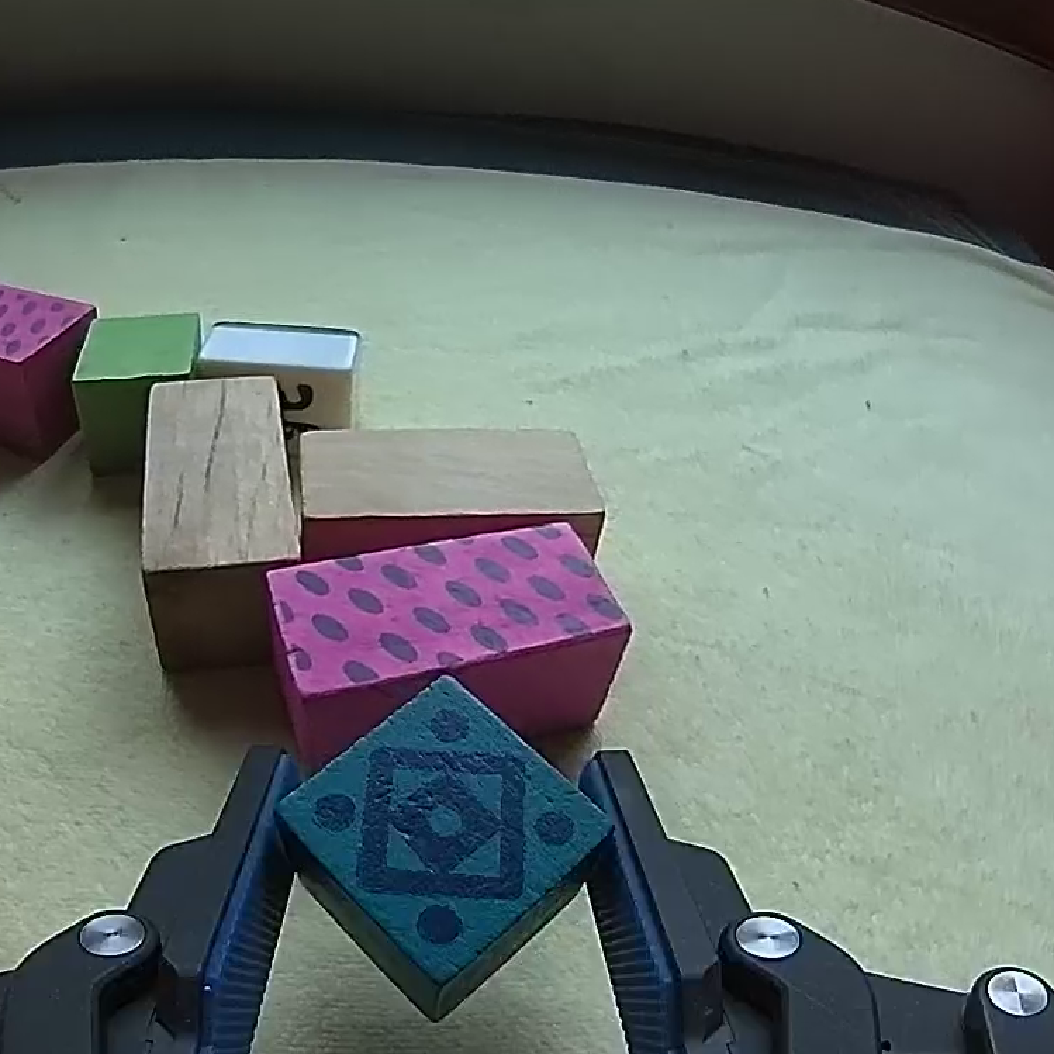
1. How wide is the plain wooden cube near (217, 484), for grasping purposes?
2.9 cm
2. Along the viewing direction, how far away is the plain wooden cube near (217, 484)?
16.4 cm
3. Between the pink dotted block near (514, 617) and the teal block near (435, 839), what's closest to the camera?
the teal block
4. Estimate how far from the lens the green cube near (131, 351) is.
19.5 cm
